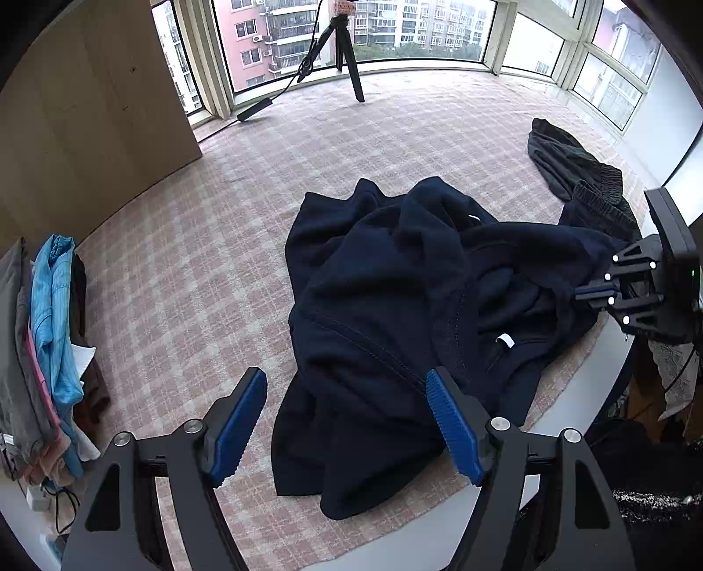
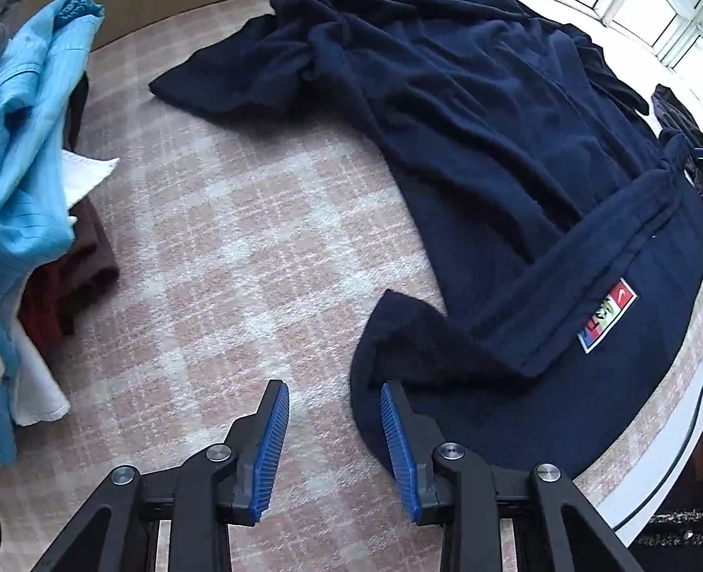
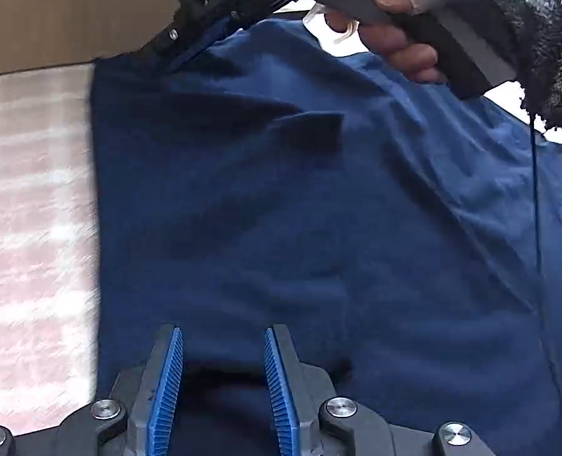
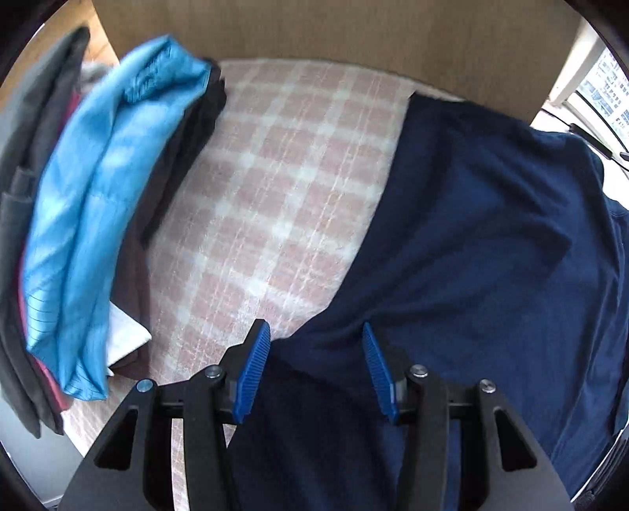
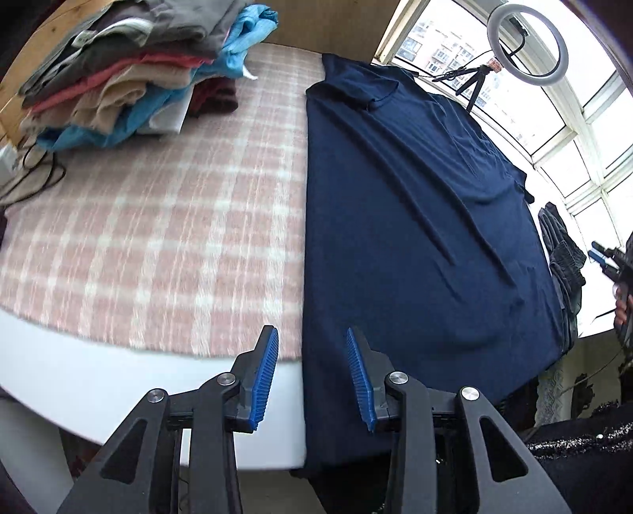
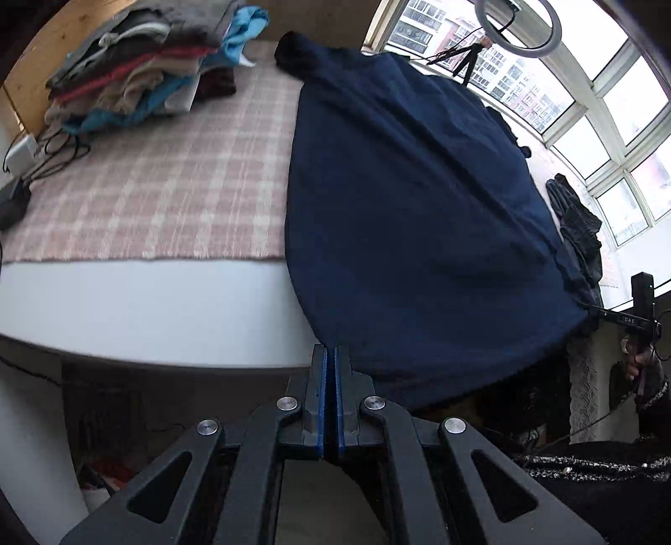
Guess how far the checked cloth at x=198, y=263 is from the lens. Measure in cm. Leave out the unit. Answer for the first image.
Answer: 26.7
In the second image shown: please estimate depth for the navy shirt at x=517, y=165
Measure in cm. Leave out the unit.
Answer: 17.8
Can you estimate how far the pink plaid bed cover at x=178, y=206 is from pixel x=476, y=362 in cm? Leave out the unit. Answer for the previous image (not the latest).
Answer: 30.5
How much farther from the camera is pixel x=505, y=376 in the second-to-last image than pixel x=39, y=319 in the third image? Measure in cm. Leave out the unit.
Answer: 3.7
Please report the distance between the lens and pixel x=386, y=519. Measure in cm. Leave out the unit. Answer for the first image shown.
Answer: 16.5
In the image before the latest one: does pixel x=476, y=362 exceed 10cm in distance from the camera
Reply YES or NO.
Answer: YES.
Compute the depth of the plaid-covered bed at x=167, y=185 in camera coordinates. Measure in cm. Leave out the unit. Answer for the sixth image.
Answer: 18.5
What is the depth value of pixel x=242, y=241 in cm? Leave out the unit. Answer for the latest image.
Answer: 18.7
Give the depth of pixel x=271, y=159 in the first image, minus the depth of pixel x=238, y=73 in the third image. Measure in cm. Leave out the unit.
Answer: 5.3
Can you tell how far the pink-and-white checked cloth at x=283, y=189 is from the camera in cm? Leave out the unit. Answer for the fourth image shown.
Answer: 14.3
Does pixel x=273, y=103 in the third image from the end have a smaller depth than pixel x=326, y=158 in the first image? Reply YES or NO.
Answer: YES.
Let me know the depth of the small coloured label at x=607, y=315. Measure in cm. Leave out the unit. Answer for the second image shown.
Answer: 16.0
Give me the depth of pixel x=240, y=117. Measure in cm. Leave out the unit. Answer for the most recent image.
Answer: 23.6
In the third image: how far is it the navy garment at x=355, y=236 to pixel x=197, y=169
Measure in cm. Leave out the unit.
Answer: 10.3
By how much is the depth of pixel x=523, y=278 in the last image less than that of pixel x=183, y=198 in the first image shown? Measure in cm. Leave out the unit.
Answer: 6.7
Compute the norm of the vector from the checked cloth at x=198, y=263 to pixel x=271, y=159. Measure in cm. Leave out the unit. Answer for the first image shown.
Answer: 18.3
